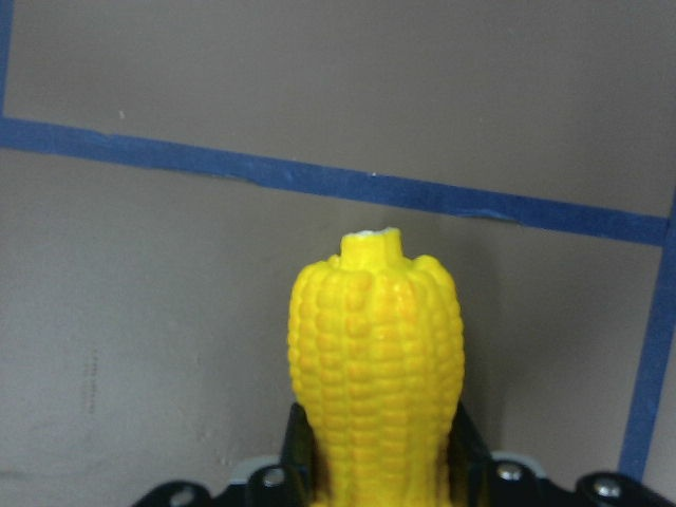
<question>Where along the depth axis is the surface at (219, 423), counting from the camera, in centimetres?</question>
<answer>That's 17.1 centimetres.</answer>
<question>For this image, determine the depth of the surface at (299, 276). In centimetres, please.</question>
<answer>It's 14.0 centimetres away.</answer>
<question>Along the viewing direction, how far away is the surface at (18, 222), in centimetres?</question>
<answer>Close to 16.4 centimetres.</answer>
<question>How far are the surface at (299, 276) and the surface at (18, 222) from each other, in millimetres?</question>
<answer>~101 millimetres</answer>
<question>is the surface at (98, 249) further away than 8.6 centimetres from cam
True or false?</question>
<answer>True</answer>
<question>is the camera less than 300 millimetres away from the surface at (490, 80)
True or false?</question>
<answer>True</answer>
